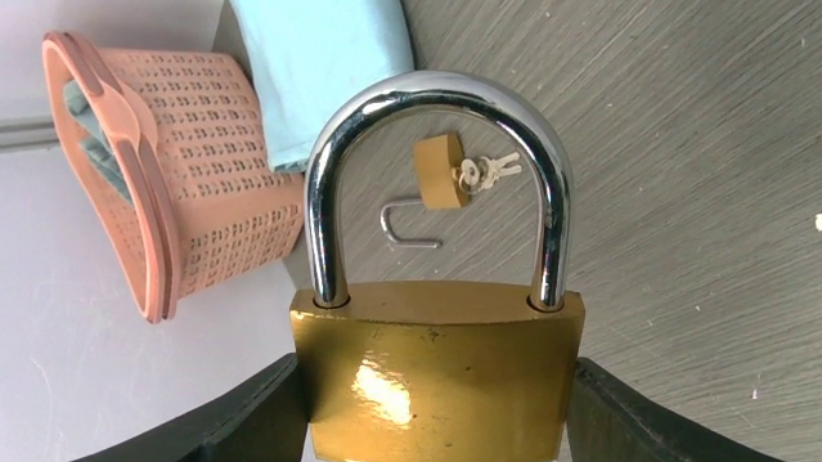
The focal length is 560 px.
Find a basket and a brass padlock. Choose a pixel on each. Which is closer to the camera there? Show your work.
Basket: pixel (209, 221), depth: about 54.1 cm
Brass padlock: pixel (435, 359), depth: about 12.6 cm
Compare the depths: 12.6 < 54.1
Closer: brass padlock
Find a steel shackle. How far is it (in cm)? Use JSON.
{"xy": [462, 93], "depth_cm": 10.0}
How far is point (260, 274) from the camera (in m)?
0.802
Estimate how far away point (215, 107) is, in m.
0.593
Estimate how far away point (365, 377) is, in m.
0.130
